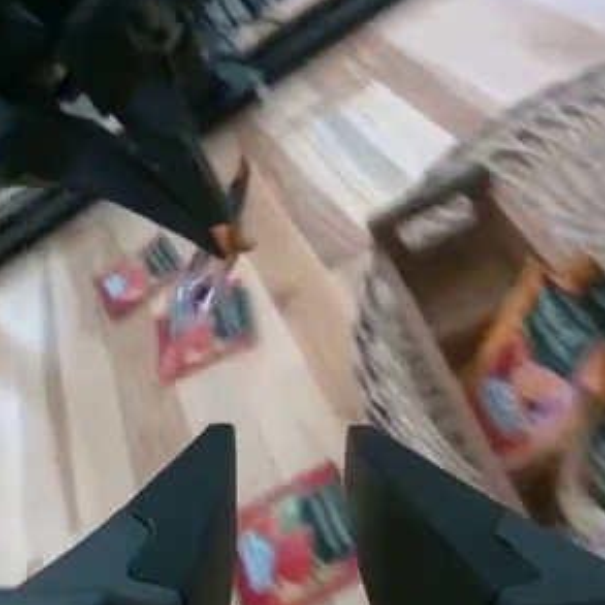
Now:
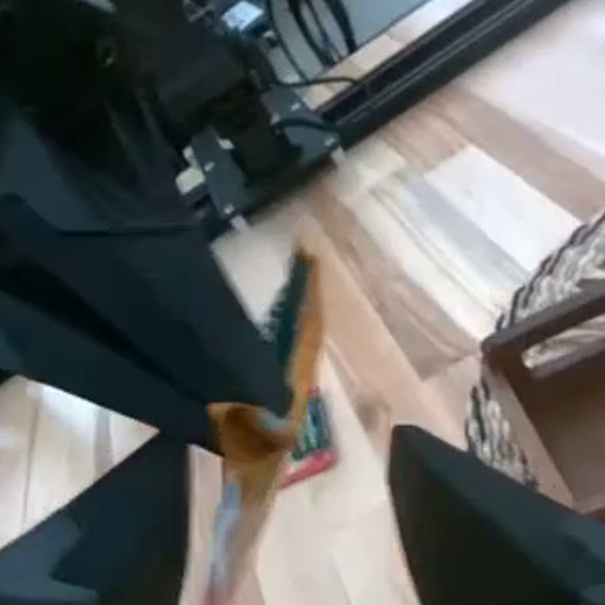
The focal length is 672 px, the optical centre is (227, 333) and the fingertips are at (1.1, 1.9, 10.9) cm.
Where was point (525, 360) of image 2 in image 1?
[400, 232]
